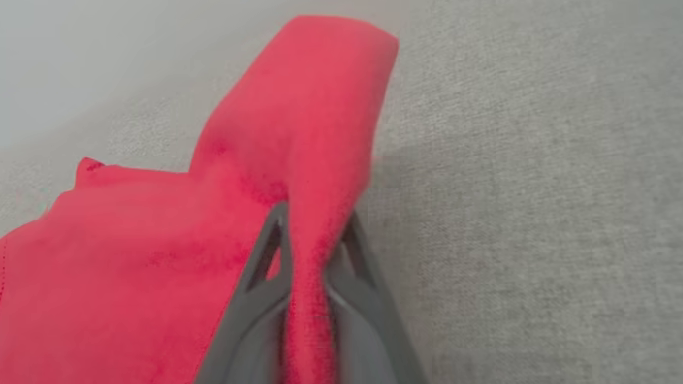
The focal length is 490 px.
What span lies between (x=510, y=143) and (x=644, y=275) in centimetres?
5.7

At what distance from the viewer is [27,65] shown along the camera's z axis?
2.471ft

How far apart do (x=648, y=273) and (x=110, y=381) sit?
15.2 cm

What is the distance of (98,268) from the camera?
0.577 ft

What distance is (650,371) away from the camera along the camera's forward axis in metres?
0.112

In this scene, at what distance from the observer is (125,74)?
0.749m

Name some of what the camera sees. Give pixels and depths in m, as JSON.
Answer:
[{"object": "red cloth", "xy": [114, 333], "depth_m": 0.157}]

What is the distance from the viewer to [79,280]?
177mm

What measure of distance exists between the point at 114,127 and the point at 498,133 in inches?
10.75

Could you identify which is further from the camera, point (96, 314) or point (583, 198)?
point (96, 314)

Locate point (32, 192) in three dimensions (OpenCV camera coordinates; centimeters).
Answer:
(-21.6, 0.1, 32.8)

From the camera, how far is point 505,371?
4.91 inches

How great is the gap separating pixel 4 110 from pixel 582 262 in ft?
3.304

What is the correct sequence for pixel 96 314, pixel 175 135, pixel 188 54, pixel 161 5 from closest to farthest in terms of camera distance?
pixel 96 314, pixel 175 135, pixel 161 5, pixel 188 54

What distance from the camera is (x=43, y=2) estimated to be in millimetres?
651

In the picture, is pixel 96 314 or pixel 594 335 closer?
pixel 594 335

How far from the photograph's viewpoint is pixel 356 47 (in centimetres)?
11.5

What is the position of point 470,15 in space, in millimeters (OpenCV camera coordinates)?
(57, -79, 223)
